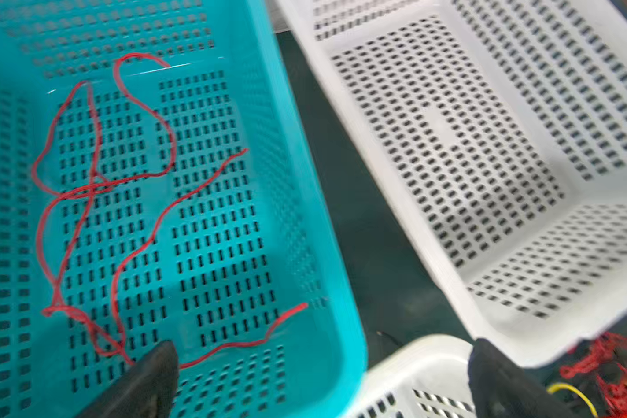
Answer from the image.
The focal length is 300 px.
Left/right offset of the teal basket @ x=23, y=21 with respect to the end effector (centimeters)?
left 25.3 centimeters
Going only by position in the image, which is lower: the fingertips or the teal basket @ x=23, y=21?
the fingertips
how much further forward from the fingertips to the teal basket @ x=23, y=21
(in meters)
0.229 meters
